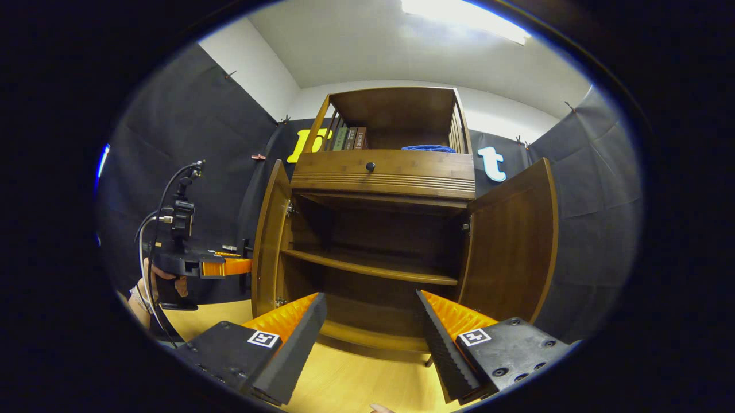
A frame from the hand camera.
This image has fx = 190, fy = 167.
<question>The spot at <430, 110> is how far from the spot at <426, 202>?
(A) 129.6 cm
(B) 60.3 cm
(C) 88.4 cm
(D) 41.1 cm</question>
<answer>(B)</answer>
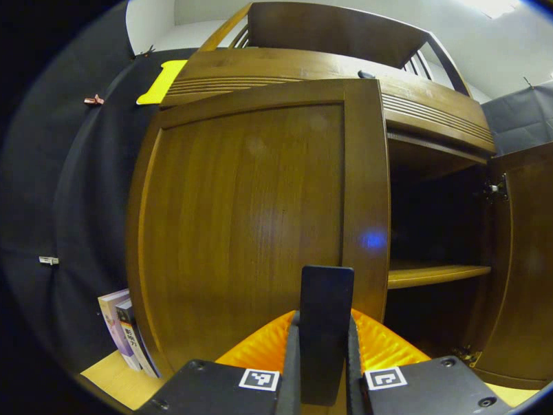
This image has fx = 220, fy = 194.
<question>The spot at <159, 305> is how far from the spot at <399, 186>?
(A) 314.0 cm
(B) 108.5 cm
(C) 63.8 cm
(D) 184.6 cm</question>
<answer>(C)</answer>
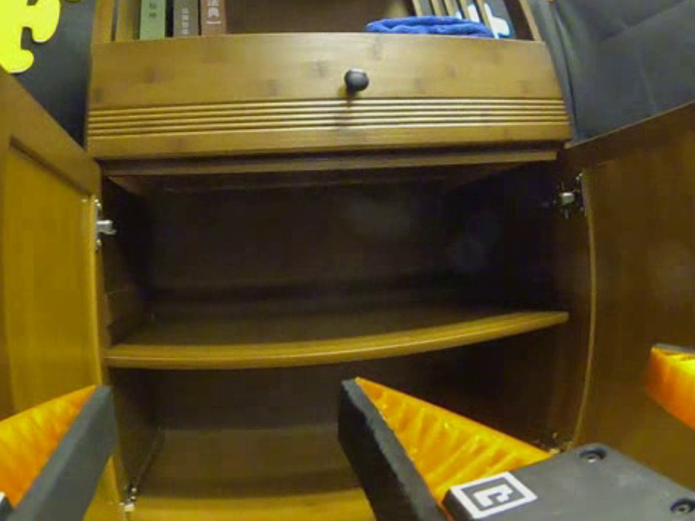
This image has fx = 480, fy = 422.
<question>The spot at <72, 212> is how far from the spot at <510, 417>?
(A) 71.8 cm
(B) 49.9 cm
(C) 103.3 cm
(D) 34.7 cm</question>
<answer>(A)</answer>
